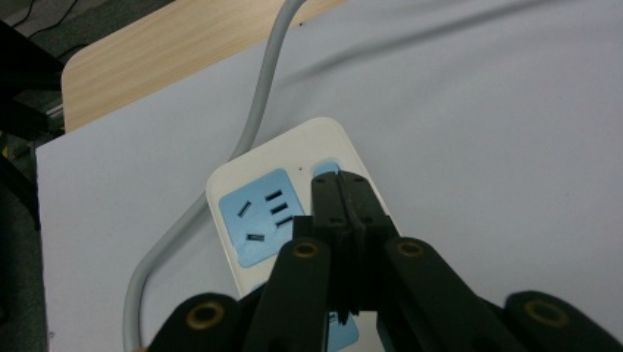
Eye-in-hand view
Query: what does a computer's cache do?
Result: it keeps often-used data close by so the computer can get to it faster.
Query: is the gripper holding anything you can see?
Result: nothing that can be seen
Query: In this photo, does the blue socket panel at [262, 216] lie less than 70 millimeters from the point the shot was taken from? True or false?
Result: false
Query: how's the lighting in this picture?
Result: it's a bit dim and soft, with faint shadows on the white surface.
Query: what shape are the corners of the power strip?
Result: the corners of the power strip are rounded.
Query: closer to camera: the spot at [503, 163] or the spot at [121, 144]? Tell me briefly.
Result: The spot at [503, 163] is closer.
